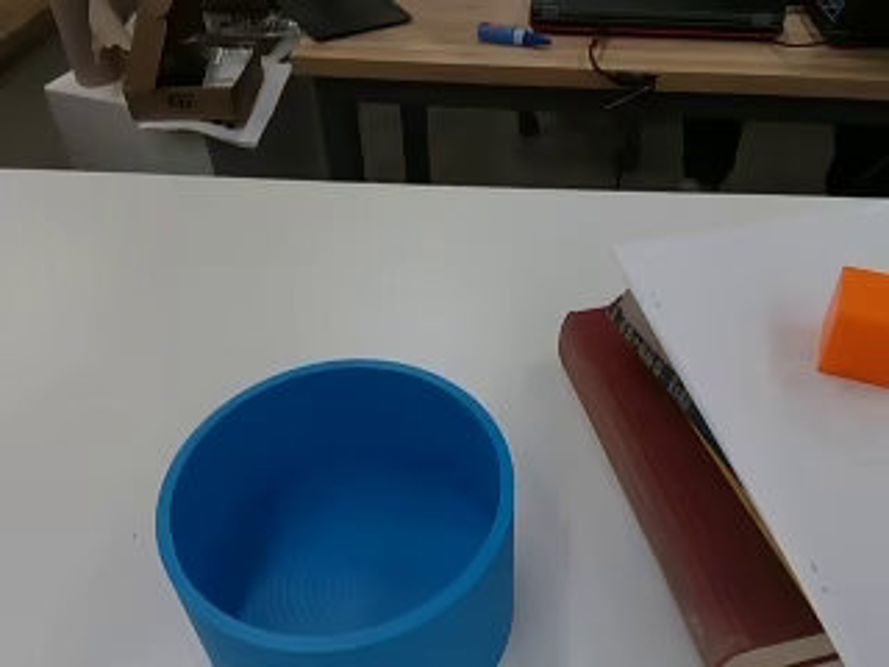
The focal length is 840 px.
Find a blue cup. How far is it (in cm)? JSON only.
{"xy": [337, 523], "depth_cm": 49.3}
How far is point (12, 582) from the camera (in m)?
0.48
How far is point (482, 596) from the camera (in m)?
0.37
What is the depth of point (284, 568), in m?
0.47
